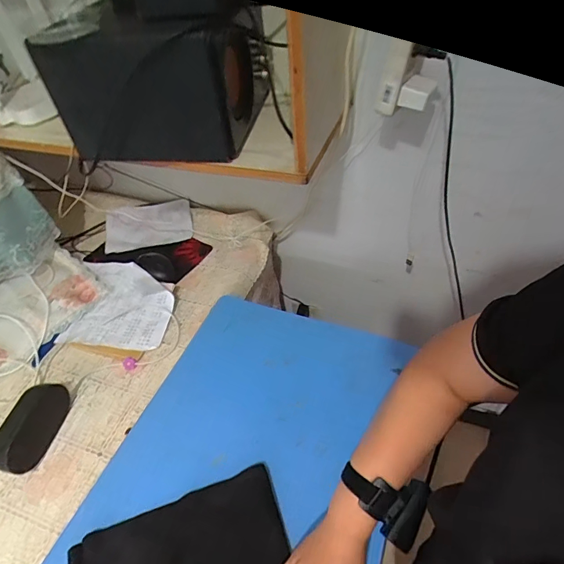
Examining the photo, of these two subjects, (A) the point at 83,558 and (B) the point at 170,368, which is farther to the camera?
(B) the point at 170,368

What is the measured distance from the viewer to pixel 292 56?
44.7cm

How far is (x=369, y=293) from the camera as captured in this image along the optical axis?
107.2 cm

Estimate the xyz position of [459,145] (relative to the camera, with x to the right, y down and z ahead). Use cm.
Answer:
(29.9, -23.0, 66.7)

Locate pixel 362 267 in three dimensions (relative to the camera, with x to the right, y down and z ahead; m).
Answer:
(0.207, -0.037, 1.022)

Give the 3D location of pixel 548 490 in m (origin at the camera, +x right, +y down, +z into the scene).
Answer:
(0.128, 0.100, 0.191)

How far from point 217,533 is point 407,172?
69.8 centimetres

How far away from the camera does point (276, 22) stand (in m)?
0.62

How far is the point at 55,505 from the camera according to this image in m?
0.57

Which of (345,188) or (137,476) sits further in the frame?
(345,188)

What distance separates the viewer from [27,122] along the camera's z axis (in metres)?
0.73

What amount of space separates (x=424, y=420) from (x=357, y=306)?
734mm

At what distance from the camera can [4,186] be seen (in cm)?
76.5

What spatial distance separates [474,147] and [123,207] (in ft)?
2.69

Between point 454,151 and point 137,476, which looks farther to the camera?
point 454,151

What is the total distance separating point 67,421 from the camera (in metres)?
0.67

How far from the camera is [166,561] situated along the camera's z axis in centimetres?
47.7

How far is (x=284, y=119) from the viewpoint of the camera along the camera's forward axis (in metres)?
0.52

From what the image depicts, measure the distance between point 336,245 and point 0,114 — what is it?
75.6 cm

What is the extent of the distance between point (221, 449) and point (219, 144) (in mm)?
448

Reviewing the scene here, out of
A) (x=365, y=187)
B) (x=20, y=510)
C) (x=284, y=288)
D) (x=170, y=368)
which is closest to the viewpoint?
(x=20, y=510)

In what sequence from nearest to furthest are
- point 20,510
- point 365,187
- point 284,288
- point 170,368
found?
point 20,510 → point 170,368 → point 365,187 → point 284,288

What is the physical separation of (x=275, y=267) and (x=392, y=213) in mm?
345
